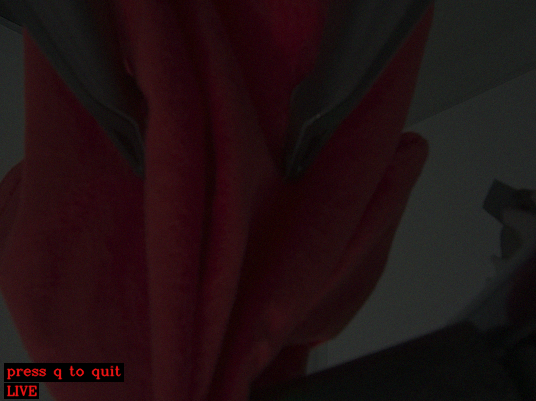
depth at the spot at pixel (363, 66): 2.7 inches
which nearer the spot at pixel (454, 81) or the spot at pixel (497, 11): the spot at pixel (497, 11)
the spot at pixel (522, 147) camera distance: 23.4 inches
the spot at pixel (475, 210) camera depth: 24.1 inches
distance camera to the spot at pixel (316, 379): 2.9 inches
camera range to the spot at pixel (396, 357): 2.9 inches
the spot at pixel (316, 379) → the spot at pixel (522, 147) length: 27.3 inches
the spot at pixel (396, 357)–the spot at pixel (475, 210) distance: 25.3 inches
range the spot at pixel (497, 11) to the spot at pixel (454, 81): 6.8 inches
